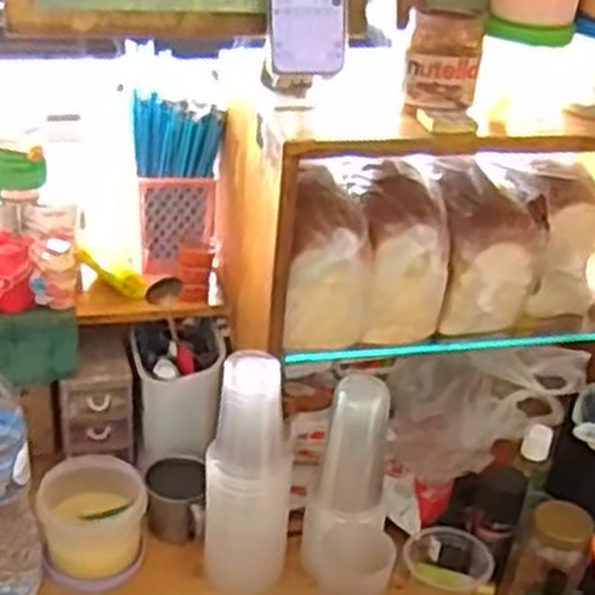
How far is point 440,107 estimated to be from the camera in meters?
0.988

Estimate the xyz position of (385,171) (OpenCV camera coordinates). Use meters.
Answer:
(0.096, -0.136, 1.067)

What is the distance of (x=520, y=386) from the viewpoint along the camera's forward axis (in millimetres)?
1116

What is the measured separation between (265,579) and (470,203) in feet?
1.580

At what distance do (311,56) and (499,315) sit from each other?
1.173 ft

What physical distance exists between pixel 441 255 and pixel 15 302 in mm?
506

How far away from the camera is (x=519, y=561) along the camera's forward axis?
1.059m

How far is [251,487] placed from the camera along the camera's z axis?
3.306 ft

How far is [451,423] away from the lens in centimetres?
112.8

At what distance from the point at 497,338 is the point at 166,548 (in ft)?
1.536

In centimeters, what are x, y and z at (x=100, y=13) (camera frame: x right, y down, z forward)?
(-19.1, -27.1, 93.7)

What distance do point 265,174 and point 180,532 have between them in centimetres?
44.9

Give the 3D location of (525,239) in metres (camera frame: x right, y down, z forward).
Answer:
(0.245, -0.060, 1.043)

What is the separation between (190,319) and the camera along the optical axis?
1.214 meters

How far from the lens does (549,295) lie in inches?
44.72

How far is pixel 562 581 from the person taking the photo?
998mm

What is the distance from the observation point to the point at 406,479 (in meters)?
1.194
